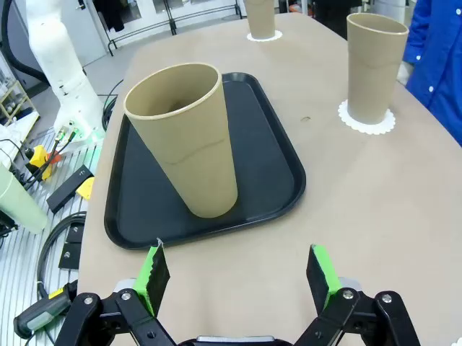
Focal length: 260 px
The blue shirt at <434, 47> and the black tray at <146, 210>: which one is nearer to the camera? The black tray sits closer.
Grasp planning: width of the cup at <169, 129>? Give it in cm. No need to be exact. Looks like 7 cm.
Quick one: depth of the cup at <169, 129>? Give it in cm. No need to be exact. It's about 19 cm away.
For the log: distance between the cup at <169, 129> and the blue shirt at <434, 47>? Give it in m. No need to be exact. Roughly 0.60 m in a straight line.
